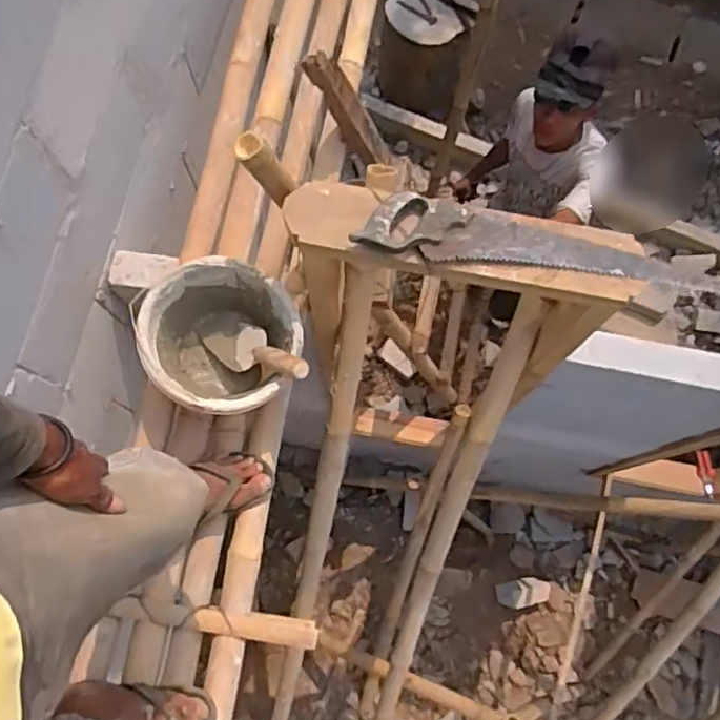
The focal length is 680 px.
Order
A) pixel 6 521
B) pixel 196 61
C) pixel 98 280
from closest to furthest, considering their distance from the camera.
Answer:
pixel 6 521 → pixel 98 280 → pixel 196 61

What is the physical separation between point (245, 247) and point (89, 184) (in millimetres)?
305

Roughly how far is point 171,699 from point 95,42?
113.2 centimetres

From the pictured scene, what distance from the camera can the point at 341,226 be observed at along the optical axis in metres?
1.031

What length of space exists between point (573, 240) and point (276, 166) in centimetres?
45.8

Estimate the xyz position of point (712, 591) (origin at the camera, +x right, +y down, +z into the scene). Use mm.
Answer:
(887, 583, 1716)

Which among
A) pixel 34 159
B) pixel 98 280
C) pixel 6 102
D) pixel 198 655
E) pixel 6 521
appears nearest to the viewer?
pixel 6 521

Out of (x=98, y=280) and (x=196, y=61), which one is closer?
(x=98, y=280)

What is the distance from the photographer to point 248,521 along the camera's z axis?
49.06 inches

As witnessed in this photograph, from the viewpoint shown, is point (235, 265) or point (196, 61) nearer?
point (235, 265)

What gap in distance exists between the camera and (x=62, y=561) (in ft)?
1.767

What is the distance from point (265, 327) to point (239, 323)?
7.0 centimetres

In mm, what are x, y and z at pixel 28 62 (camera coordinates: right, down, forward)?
(-482, -433, 1005)

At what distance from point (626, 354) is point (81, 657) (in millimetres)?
1188

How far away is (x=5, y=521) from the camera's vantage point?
0.515 meters

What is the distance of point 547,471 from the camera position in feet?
9.145

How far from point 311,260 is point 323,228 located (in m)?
0.229

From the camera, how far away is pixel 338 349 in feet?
4.668

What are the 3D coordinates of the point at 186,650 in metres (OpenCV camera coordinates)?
(-0.303, 0.506, 1.182)

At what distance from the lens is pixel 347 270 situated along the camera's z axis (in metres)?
1.279

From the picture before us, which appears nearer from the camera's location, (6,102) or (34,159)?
(6,102)

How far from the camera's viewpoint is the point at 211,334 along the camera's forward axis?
1284 mm

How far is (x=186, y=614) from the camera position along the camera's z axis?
3.936ft
